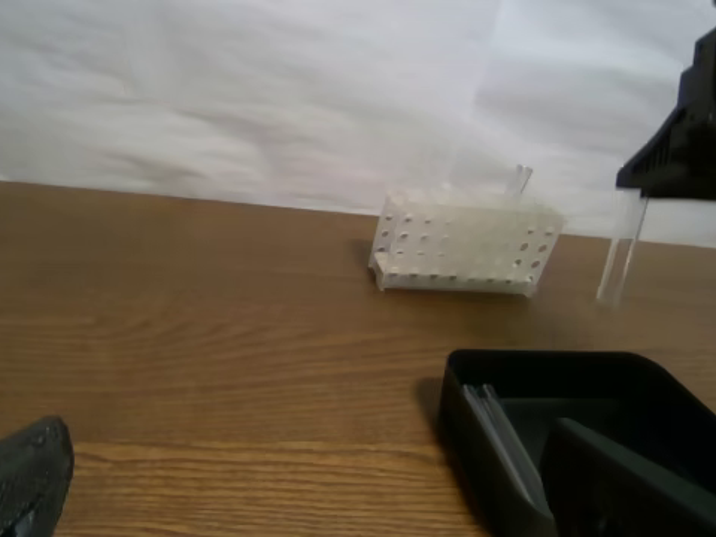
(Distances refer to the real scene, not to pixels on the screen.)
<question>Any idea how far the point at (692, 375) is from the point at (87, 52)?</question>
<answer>Approx. 27.7 inches.</answer>
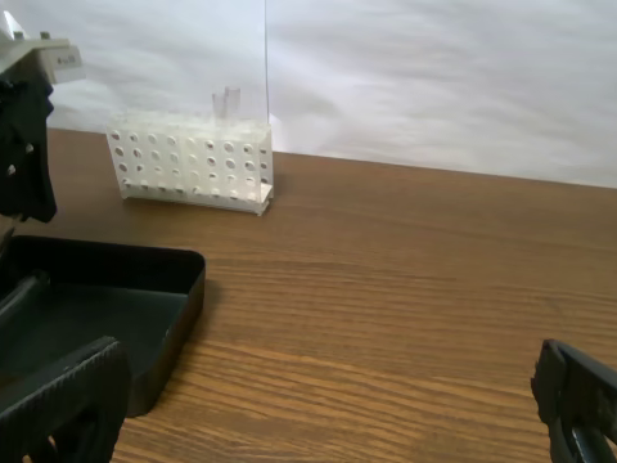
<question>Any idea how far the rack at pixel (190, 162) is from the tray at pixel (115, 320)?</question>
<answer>Approx. 8.0 inches.</answer>
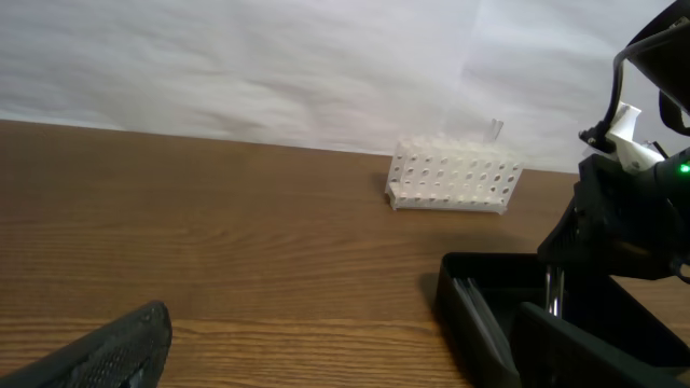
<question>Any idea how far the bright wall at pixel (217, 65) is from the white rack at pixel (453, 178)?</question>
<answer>Approx. 16.1 inches.</answer>
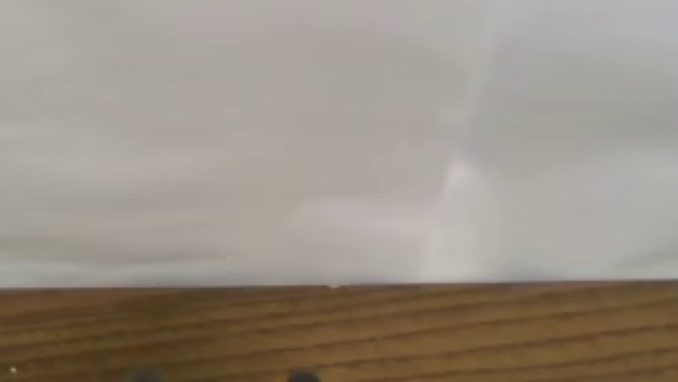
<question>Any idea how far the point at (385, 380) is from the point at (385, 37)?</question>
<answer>Approx. 4.8 inches.</answer>
